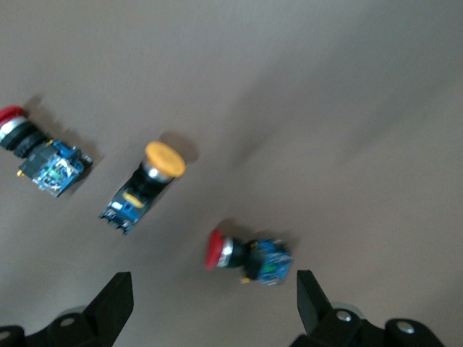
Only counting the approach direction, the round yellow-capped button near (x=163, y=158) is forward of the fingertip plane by 7.2cm.
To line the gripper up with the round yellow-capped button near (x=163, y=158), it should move 4.5cm to the left and 6.5cm up.
